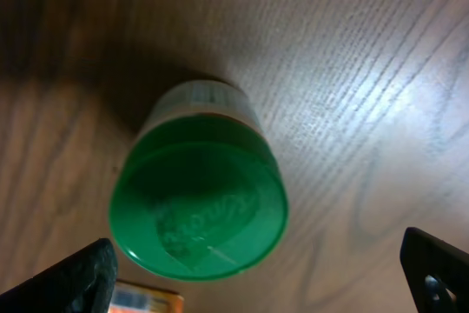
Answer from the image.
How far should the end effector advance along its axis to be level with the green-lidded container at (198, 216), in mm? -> The green-lidded container at (198, 216) is 5 millimetres ahead.
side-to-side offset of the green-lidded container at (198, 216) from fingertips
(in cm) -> 1.8 centimetres to the left, more or less.
